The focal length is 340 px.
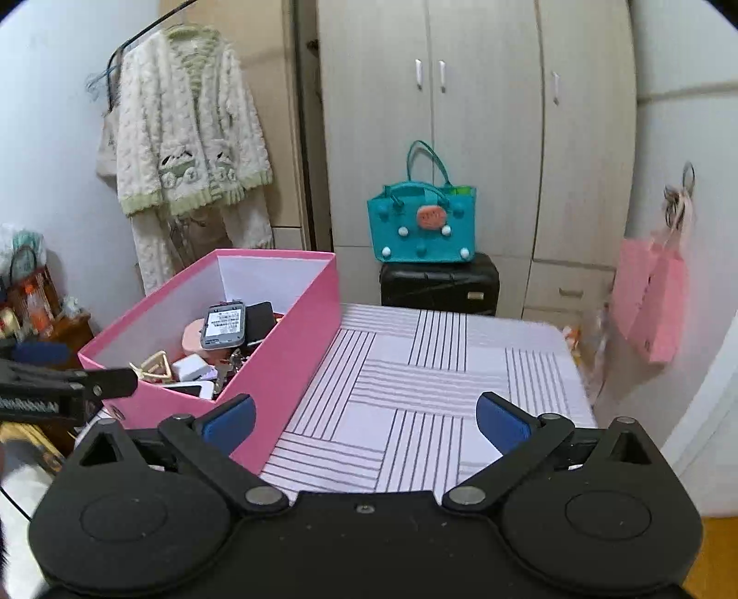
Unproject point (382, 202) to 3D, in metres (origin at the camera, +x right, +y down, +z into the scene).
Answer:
(0.050, -0.326, 0.925)

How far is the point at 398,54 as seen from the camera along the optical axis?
2.730 feet

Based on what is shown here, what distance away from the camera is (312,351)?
0.405 metres

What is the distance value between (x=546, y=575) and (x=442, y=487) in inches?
10.70

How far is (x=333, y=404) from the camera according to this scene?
374 millimetres

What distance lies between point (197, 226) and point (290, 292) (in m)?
1.165

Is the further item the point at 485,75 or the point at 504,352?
the point at 485,75

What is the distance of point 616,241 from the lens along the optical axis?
3.109 ft

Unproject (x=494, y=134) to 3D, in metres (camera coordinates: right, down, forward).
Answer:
(0.404, -0.576, 0.903)

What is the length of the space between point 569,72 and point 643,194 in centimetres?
46.4

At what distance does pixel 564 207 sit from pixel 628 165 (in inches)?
11.79

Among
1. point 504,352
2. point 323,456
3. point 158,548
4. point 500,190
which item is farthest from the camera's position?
point 500,190

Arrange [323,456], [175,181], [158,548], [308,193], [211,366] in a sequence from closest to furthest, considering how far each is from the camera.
[158,548] → [323,456] → [211,366] → [175,181] → [308,193]

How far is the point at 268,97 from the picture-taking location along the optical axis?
108.0 cm

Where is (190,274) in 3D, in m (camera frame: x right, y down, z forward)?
(-0.252, -0.064, 0.450)

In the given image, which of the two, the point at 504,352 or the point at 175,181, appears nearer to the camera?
the point at 504,352

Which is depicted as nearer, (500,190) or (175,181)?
(175,181)

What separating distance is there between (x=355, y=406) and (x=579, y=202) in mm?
1035

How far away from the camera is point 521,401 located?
1.184 feet

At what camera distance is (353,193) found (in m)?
1.113

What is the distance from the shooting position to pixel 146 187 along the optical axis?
2.573 ft

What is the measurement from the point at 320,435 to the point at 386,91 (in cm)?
102.1

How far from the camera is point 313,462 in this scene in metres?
0.306
